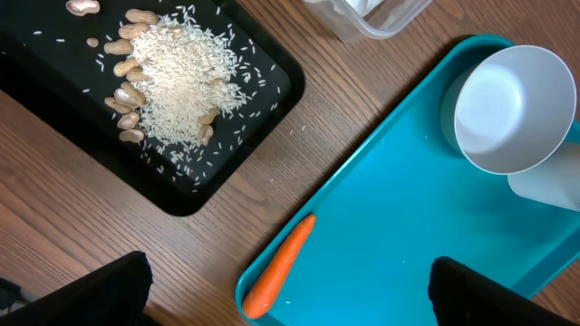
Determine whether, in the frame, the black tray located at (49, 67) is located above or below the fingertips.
above
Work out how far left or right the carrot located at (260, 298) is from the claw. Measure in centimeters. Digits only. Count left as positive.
3.3
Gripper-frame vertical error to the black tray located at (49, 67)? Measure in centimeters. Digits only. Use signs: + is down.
-3.2
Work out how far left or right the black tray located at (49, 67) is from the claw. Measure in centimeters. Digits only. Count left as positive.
22.9
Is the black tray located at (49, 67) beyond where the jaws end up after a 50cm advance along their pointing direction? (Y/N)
N
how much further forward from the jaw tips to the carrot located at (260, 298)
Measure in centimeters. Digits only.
15.2
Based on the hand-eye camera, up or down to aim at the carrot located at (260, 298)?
down
